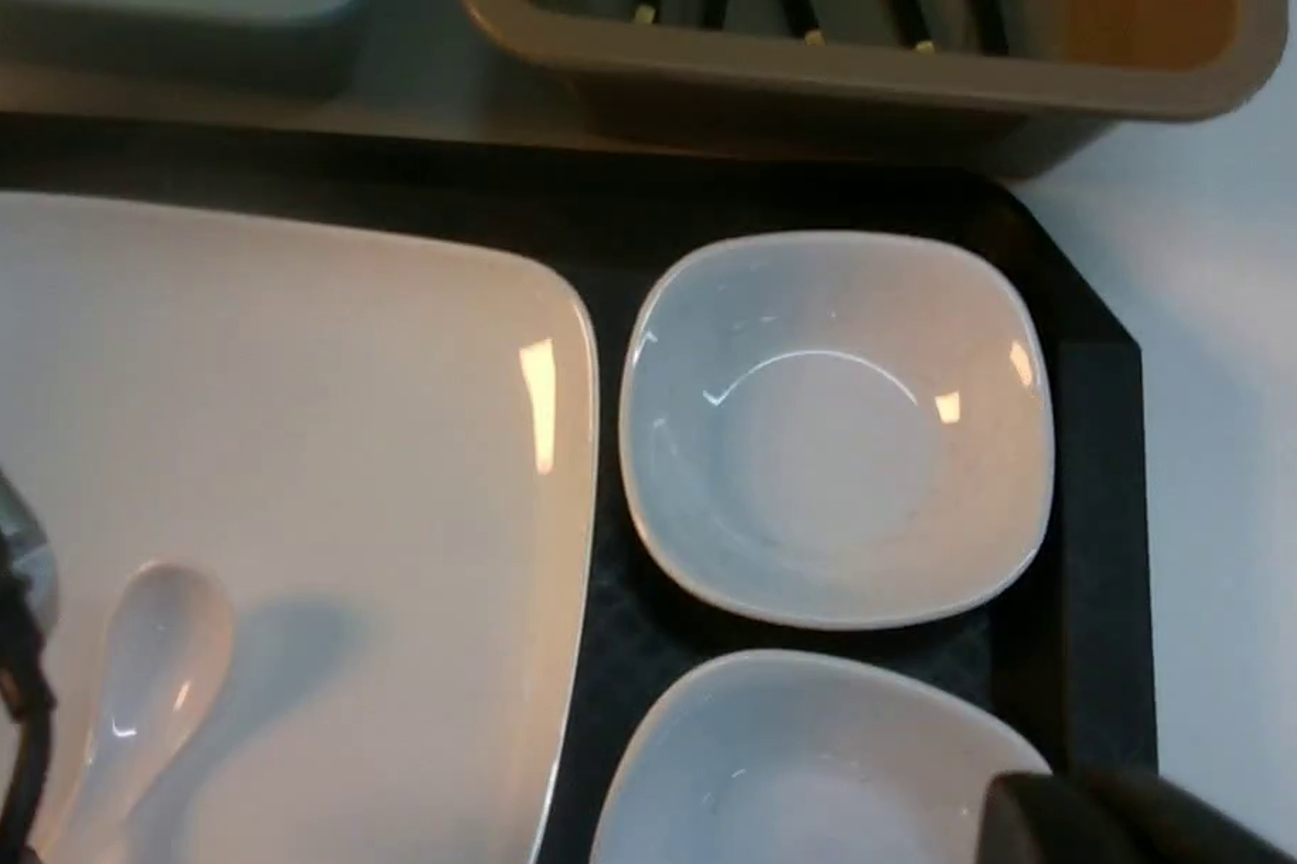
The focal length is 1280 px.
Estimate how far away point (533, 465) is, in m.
0.402
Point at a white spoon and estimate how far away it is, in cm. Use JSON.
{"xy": [166, 666], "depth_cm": 38.5}
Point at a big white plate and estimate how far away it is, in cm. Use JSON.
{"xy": [279, 400], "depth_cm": 40.9}
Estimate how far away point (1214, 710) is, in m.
0.387
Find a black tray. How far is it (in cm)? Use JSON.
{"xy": [1040, 655], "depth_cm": 37.0}
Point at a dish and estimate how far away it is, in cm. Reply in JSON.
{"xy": [839, 436], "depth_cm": 40.6}
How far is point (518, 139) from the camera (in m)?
0.439
